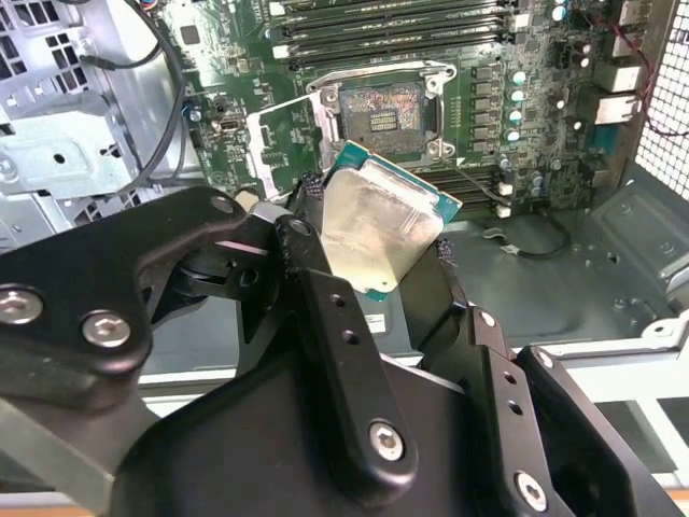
- Say the depth of the point at (28, 113). In mm, please.
- 236 millimetres
- How far does the point at (28, 113) sit from the point at (576, 392) in mm?
- 291 millimetres
- How much distance lies between the point at (244, 239) and the point at (236, 106), point to point in mm?
- 226 millimetres
- From where this photo was taken, how far away is the point at (429, 477) in mm?
- 67 millimetres
- How far from the camera would you say the point at (576, 392) is in mm?
- 102 millimetres
- The point at (312, 338) — depth in mm?
- 77 millimetres
